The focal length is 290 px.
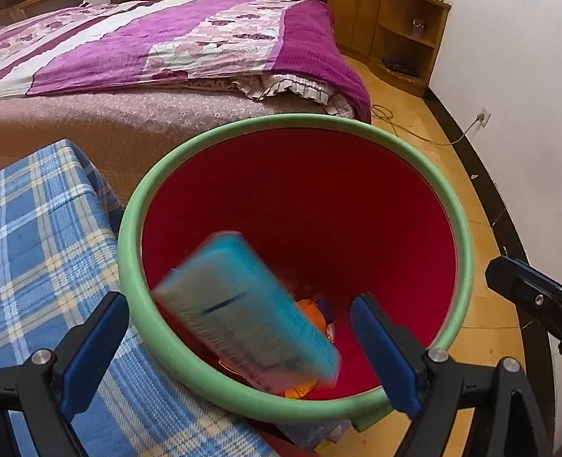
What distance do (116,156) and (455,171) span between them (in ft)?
5.00

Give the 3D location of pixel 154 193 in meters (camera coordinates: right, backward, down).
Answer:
(-0.086, -0.185, -0.024)

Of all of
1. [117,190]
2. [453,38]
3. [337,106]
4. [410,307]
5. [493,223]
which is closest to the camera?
[410,307]

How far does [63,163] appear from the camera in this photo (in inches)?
9.21

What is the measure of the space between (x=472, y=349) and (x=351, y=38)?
2.52 metres

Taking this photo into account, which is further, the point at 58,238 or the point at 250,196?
the point at 250,196

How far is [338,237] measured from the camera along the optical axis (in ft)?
1.08

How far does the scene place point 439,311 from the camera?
6.98 inches

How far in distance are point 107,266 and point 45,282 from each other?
5.1 centimetres

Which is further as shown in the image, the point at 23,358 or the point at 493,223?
the point at 493,223

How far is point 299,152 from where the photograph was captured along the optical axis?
0.28 meters

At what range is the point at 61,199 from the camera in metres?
0.20

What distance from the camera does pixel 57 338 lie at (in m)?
0.13

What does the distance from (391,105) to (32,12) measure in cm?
274.7

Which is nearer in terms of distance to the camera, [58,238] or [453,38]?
[58,238]

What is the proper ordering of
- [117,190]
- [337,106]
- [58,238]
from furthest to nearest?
[117,190], [337,106], [58,238]

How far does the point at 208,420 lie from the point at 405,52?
264.0cm

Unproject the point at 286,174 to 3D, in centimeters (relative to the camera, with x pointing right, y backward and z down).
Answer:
(0.6, -29.3, -5.4)

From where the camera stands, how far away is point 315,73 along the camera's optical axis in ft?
1.60

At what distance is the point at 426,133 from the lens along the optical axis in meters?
1.54

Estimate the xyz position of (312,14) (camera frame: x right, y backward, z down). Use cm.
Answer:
(17.0, -101.9, -91.8)

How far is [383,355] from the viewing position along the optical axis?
0.284 ft

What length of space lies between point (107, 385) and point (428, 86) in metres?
2.41
